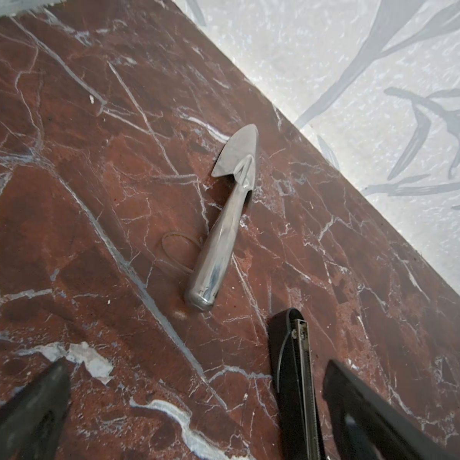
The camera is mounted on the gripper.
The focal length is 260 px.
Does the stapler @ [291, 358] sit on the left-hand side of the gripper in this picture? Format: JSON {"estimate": false}
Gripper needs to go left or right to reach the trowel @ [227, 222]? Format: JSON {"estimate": "right"}
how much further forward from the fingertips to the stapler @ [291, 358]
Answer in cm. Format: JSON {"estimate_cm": 9.0}
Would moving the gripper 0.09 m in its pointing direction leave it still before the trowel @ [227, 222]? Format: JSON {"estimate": true}
